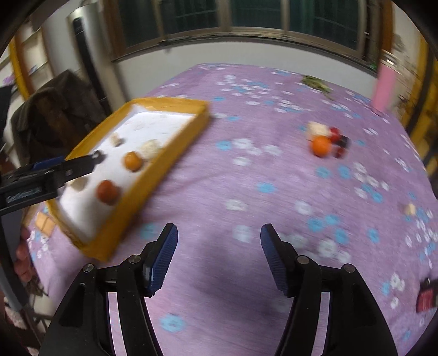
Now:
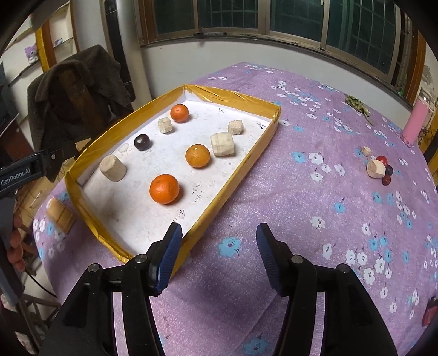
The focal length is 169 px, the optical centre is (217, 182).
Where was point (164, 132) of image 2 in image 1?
[115, 145]
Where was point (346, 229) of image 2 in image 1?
[272, 210]
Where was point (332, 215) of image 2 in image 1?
[254, 196]
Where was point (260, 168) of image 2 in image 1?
[183, 162]
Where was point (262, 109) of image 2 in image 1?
[195, 108]
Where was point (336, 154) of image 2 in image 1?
[270, 136]
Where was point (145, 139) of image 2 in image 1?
[100, 154]
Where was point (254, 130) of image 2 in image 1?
hidden
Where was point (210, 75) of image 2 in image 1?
[164, 83]
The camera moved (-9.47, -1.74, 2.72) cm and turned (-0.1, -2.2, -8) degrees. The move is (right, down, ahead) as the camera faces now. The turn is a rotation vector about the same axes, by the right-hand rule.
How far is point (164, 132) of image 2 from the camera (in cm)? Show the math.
Match in image 1: (115, 145)
Lens distortion: too large to triangulate
Estimated depth ≈ 27.0 cm
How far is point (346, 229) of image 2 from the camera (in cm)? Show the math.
Match in image 1: (272, 210)
Lens distortion: too large to triangulate
Estimated depth ≈ 16.0 cm
